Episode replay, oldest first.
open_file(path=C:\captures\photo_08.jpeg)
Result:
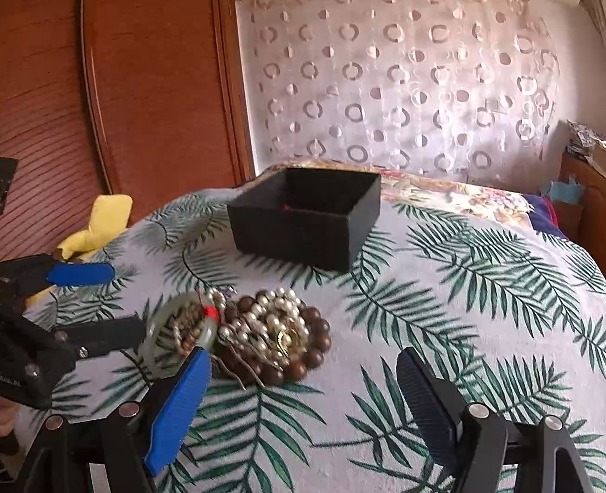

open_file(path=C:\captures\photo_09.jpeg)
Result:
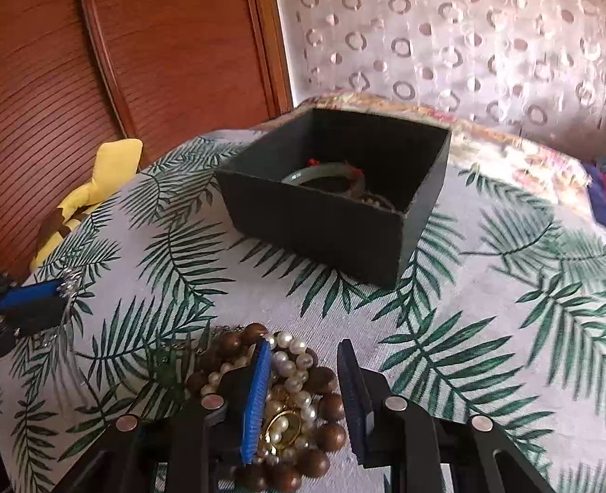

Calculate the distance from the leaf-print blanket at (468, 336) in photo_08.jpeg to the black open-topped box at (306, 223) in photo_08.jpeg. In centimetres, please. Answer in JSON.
{"value_cm": 16}

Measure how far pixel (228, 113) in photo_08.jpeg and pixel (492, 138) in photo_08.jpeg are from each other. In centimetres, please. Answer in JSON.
{"value_cm": 170}

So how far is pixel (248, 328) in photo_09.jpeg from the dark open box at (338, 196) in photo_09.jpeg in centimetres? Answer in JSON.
{"value_cm": 8}

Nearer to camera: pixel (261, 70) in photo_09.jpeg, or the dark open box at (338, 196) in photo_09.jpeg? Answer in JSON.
{"value": "dark open box at (338, 196) in photo_09.jpeg"}

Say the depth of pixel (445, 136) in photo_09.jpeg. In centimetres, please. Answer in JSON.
{"value_cm": 19}

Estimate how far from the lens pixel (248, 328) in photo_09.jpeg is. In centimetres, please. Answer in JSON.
{"value_cm": 14}

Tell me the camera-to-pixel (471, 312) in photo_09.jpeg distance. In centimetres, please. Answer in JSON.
{"value_cm": 14}

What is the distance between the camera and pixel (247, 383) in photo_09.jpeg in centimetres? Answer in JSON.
{"value_cm": 8}

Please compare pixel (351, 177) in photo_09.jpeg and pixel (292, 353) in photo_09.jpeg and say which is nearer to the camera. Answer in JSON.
{"value": "pixel (292, 353) in photo_09.jpeg"}

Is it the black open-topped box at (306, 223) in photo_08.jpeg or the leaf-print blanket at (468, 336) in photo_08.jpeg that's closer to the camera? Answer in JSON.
{"value": "leaf-print blanket"}

